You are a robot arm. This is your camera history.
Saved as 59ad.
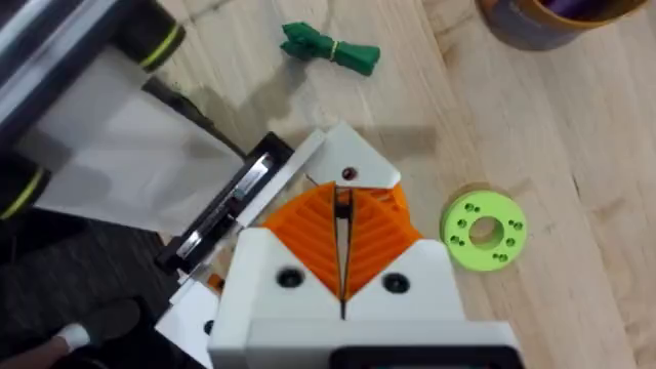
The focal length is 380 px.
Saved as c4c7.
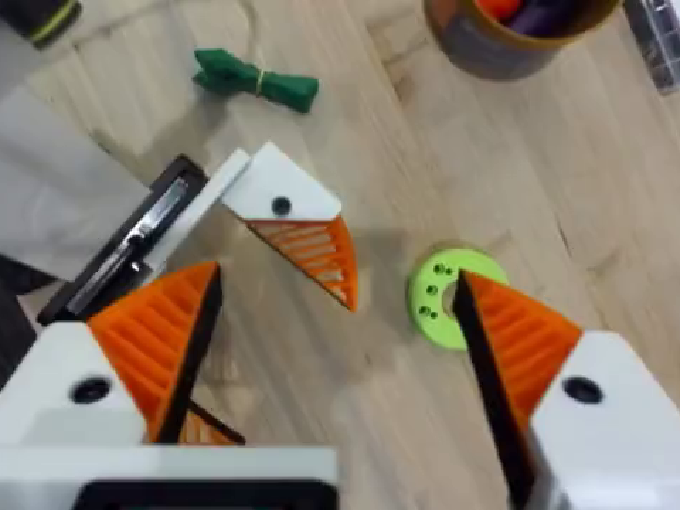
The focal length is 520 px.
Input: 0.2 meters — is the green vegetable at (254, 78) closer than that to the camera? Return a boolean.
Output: False
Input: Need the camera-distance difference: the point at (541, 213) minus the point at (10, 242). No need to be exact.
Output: 0.28 meters
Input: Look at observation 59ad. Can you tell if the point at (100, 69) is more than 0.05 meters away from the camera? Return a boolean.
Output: True
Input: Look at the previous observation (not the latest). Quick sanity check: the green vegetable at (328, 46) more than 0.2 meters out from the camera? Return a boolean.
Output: True
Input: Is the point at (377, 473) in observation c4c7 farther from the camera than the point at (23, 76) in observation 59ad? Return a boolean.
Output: True
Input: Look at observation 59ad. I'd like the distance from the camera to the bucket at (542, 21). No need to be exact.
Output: 0.33 meters
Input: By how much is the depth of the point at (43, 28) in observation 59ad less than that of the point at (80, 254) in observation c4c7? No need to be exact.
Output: 0.13 meters
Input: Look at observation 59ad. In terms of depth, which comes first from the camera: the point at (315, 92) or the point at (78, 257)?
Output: The point at (315, 92)
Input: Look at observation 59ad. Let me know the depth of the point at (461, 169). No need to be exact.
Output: 0.41 meters
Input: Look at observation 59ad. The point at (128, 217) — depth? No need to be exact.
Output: 0.17 meters
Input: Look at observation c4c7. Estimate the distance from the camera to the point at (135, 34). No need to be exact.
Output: 0.42 meters
